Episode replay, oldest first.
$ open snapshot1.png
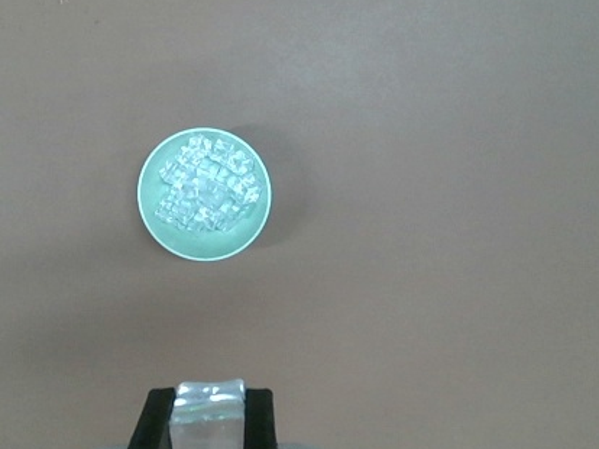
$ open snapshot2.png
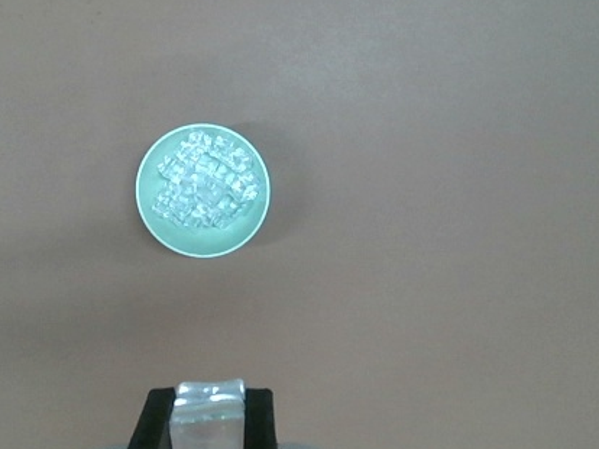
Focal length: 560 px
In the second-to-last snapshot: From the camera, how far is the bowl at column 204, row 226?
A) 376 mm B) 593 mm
B) 593 mm
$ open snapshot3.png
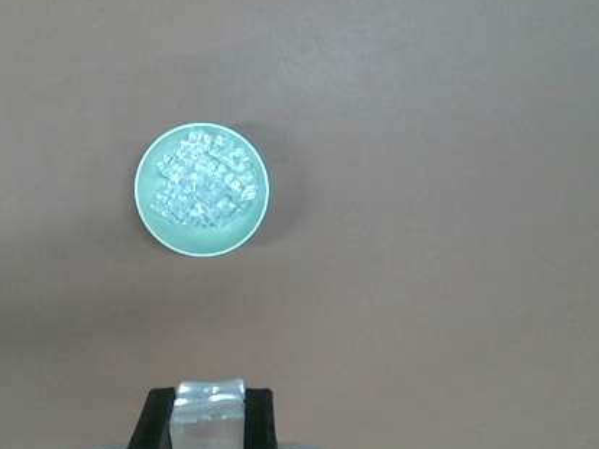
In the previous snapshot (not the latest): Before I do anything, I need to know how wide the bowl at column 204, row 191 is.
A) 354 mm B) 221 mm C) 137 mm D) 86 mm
C) 137 mm
